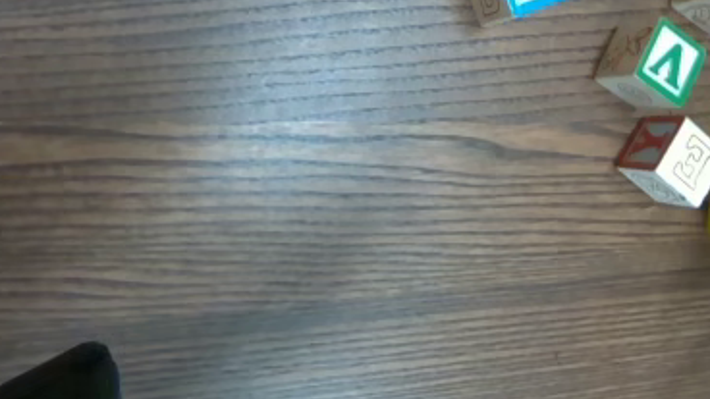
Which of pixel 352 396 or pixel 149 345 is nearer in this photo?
pixel 149 345

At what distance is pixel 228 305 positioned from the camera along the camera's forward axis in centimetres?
25.1

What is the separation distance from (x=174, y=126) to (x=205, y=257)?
0.050 meters

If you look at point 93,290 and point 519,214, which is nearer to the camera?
point 93,290

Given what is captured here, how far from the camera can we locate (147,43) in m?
0.234

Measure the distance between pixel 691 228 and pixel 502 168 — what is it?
0.112m

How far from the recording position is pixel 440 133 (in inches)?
10.32

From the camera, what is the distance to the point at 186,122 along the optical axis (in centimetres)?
24.0

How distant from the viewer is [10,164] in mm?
229

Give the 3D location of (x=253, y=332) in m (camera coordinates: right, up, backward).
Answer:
(-0.038, -0.051, -0.255)

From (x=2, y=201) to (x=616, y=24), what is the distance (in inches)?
10.18

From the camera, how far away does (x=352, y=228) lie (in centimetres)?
25.9

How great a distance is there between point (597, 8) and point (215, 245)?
195 mm

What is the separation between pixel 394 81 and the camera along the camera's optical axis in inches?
10.05

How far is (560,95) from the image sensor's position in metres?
0.273

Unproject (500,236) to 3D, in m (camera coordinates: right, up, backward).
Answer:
(0.065, -0.016, -0.274)

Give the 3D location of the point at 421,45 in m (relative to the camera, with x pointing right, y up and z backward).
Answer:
(0.028, 0.064, -0.256)

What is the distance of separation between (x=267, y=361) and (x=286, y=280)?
3.3cm

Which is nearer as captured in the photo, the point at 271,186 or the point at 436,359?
the point at 271,186

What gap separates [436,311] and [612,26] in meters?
0.154

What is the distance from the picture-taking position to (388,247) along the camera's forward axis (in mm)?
263
